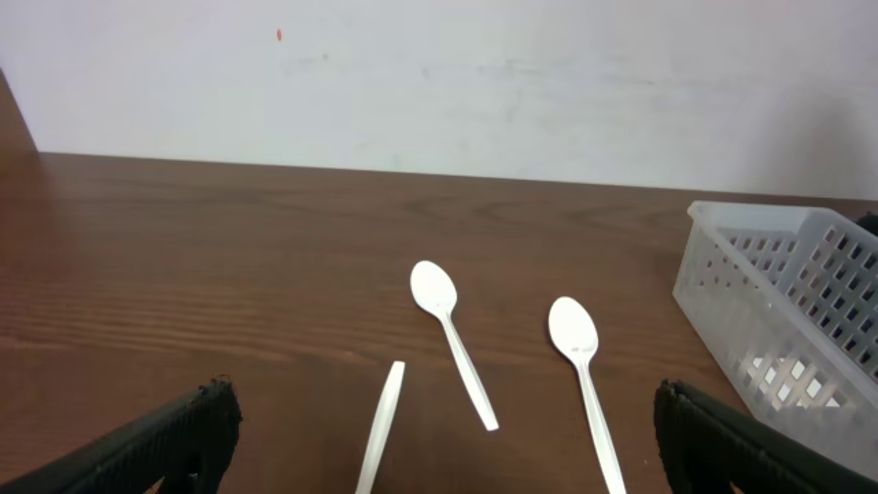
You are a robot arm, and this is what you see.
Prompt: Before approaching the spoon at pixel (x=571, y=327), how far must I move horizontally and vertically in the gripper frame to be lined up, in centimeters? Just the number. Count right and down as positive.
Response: 10.3, 14.1

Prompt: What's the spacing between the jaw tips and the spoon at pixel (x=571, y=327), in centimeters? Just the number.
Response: 28.1

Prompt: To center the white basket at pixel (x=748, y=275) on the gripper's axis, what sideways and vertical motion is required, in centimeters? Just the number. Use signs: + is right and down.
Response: 20.3, 7.2

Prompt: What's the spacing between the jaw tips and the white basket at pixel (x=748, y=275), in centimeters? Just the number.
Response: 28.4

